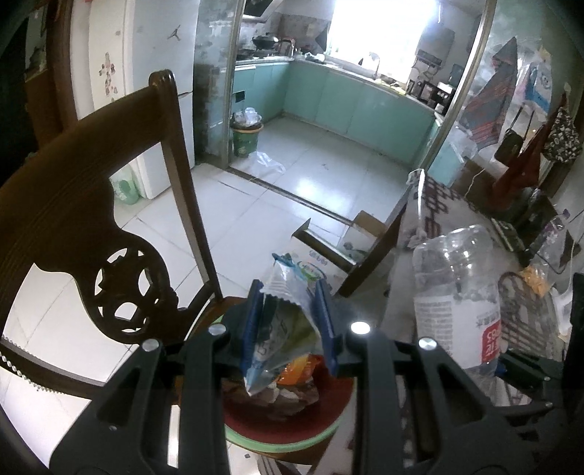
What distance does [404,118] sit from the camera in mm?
1971

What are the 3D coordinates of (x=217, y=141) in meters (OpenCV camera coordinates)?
(-0.549, -0.698, 1.490)

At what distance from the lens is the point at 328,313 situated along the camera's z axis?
0.296ft

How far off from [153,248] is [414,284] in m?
0.416

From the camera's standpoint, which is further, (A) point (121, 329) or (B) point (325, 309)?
(A) point (121, 329)

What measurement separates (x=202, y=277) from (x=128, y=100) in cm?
43.0

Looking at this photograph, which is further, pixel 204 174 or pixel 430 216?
pixel 204 174

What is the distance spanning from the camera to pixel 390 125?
2.096m

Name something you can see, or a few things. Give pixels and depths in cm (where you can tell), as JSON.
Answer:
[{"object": "white tiled floor", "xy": [255, 203], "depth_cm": 144.0}, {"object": "crinkled foil snack wrapper", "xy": [288, 311], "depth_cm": 10.8}, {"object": "red liner", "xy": [292, 431]}]

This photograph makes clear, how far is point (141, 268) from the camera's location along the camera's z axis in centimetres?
28.5

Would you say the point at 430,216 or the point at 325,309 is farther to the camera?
the point at 430,216

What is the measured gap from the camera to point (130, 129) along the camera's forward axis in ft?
0.665

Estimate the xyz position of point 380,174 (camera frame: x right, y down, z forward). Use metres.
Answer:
(0.873, -0.613, 2.042)

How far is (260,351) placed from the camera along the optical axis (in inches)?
3.98

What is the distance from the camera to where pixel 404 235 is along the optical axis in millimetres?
432

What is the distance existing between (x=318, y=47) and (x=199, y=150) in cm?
210.9

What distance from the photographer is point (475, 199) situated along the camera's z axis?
0.908 metres

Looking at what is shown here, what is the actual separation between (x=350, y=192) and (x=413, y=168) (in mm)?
1136
